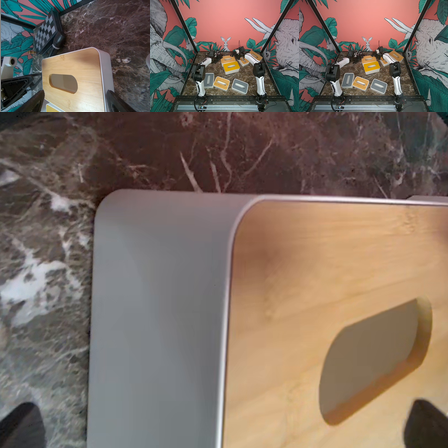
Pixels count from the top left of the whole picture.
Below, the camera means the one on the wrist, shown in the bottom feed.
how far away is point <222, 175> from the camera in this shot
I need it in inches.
Maybe 8.6 in.
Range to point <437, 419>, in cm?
9.1 cm.
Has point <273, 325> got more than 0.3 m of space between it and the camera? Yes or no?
No.
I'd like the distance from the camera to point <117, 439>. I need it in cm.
Roughly 16.5 cm.
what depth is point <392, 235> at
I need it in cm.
Depth: 16.7 cm.
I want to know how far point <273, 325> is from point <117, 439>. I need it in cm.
Roughly 8.7 cm in a straight line.
